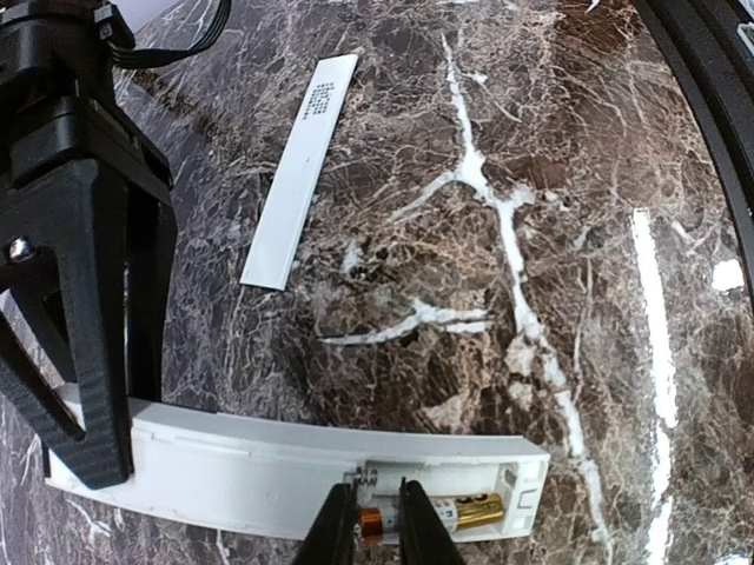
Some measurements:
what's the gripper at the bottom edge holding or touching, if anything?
looks like it's at the battery, can't tell if it's gripped

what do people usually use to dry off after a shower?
a towel

Horizontally speaking, is the battery @ [465, 510] right of the tool tip?
yes

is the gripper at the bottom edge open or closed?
looks slightly open

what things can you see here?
a long white device, a battery, a flat white strip, black gripper parts, a marbled surface

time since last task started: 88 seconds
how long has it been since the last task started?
88 seconds

